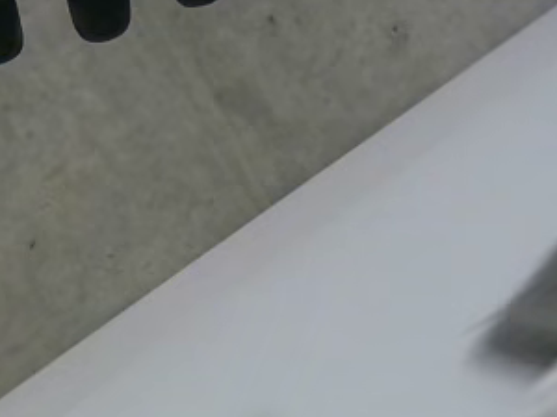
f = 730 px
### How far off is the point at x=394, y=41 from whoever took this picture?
roughly 77.8 cm

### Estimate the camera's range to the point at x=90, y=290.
roughly 66.6 cm

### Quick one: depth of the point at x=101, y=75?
roughly 66.5 cm

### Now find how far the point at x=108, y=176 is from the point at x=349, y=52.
roughly 27.5 cm

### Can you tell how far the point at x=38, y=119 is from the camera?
roughly 64.5 cm

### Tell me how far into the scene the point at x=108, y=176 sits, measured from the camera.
roughly 67.0 cm

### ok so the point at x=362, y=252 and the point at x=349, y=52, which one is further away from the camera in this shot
the point at x=349, y=52

